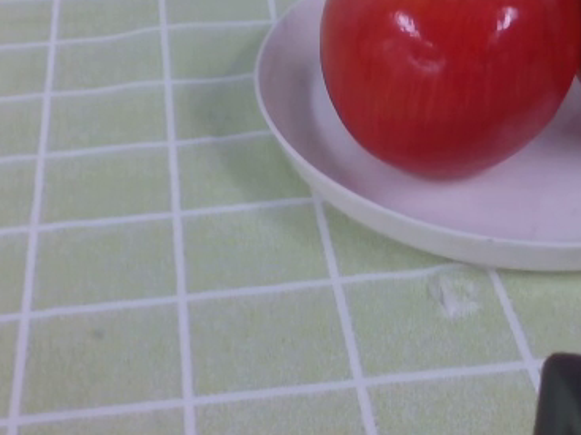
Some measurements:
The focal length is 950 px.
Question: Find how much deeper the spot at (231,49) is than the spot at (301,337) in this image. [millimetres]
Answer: About 117 millimeters.

